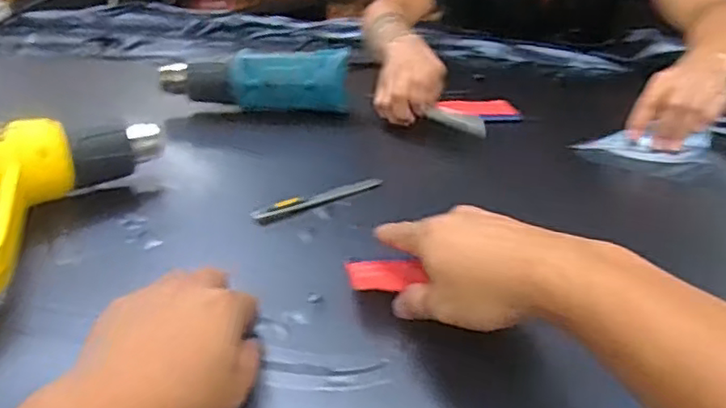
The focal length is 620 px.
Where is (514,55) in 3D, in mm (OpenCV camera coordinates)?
(287, -285, 1220)

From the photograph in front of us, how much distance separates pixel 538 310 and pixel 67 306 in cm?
32.4

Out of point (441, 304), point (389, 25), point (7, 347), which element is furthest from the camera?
point (389, 25)

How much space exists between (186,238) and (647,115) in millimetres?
499

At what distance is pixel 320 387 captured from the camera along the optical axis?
0.38 m

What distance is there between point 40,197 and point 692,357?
1.575 feet

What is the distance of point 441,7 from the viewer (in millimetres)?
1145

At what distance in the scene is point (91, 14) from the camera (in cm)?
132.9

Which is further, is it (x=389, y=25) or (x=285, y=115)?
(x=389, y=25)

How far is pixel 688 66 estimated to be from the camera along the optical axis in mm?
731

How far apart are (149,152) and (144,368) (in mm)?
339

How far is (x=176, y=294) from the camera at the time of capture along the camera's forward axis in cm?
32.3

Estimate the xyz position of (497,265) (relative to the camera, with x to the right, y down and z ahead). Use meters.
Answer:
(0.070, 0.033, 0.337)

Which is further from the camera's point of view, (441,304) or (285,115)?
(285,115)

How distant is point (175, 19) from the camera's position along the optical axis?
134.6 cm

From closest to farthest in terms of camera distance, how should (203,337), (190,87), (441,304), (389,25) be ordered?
(203,337), (441,304), (190,87), (389,25)

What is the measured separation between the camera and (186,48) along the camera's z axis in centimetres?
116.5

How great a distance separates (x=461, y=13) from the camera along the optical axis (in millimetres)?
1159

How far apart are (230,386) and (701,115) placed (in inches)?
22.79

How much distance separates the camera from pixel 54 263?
18.29 inches

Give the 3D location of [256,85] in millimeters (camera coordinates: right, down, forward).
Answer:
(-127, -141, 731)

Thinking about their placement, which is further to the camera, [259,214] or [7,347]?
[259,214]

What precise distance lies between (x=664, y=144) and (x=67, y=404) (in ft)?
2.11
